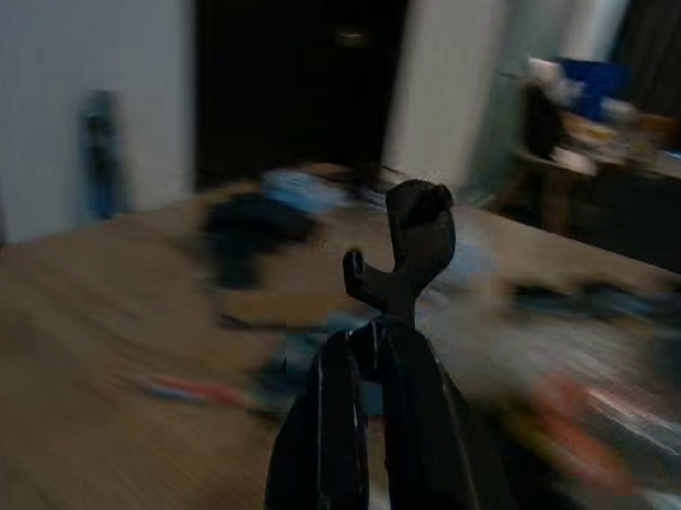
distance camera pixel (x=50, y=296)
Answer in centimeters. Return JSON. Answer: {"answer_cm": 35.8}
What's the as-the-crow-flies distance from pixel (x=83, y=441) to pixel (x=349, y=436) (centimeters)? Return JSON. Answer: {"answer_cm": 22.3}
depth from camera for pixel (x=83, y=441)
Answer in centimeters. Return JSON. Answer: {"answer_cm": 24.8}
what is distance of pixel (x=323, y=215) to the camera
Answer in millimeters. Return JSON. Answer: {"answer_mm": 564}
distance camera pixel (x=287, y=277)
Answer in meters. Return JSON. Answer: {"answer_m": 0.425}
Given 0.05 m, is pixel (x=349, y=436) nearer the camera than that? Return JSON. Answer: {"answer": false}
